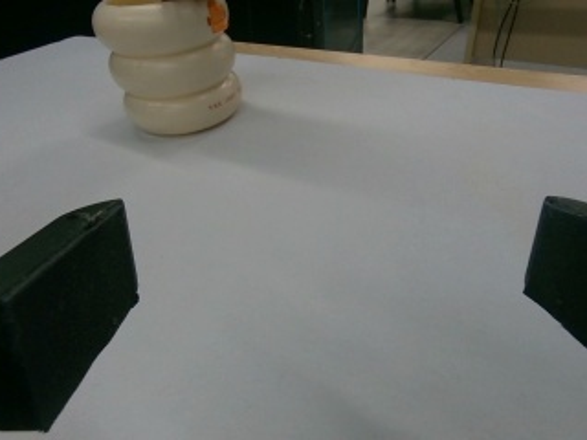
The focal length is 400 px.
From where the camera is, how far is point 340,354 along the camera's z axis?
0.541ft

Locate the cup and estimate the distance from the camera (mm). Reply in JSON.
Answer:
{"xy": [171, 66], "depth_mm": 298}

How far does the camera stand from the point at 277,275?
203mm

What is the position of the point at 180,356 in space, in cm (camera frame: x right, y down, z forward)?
(-4.8, 5.9, 17.3)

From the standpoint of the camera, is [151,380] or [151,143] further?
[151,143]

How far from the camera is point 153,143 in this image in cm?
33.0

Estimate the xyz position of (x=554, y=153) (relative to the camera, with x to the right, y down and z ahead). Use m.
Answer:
(0.174, -0.045, 0.260)

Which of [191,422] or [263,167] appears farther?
[263,167]

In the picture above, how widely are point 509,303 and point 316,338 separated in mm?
87

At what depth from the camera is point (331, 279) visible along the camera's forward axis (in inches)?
7.76

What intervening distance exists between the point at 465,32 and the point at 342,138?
9.881 ft

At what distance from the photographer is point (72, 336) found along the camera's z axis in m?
0.07

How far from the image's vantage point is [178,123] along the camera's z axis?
0.33 meters

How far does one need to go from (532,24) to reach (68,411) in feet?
5.03

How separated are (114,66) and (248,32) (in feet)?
4.12

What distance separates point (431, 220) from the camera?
0.22m

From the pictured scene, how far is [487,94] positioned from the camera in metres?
0.34

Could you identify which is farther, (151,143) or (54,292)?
(151,143)
